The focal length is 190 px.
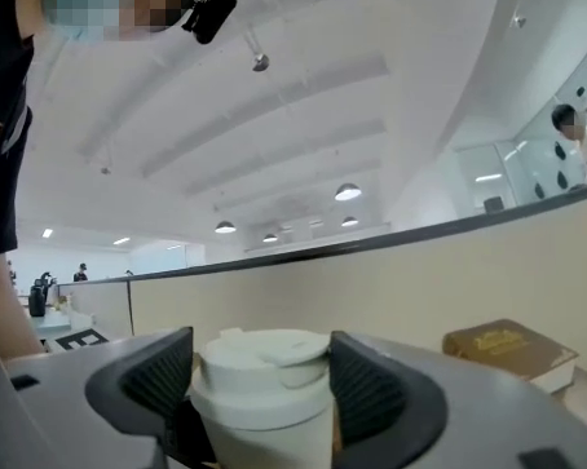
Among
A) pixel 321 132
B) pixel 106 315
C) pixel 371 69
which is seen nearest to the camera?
pixel 106 315

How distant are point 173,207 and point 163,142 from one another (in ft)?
7.642

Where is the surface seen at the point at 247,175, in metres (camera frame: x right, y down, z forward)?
(-1.097, -1.468, 4.555)

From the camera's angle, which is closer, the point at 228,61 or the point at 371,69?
the point at 228,61

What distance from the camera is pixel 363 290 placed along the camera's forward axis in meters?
0.423

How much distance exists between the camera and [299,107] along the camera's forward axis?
3.127 m

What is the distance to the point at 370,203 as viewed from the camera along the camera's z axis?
20.309ft

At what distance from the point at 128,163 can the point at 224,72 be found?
3.008m

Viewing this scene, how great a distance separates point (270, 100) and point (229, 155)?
1607mm

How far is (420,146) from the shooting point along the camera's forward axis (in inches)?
105.68

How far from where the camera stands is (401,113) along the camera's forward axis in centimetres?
282.3

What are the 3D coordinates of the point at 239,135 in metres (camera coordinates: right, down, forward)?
(-1.002, -1.968, 3.469)

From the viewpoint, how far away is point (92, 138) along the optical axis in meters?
2.230

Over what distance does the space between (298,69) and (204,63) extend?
1332mm

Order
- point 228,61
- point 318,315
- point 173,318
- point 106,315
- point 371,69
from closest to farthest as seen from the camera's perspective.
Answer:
1. point 318,315
2. point 173,318
3. point 106,315
4. point 228,61
5. point 371,69

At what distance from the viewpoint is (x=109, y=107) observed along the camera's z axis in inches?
74.55

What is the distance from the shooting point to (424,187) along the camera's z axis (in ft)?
10.219

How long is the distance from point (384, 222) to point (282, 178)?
3.530 m

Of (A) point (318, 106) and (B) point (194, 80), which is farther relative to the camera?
(A) point (318, 106)

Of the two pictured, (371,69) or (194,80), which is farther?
(371,69)

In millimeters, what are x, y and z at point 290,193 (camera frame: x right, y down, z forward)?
(-77, -1178, 5500)

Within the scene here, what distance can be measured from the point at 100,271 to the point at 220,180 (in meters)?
5.783

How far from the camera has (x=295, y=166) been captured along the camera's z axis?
460.5 centimetres
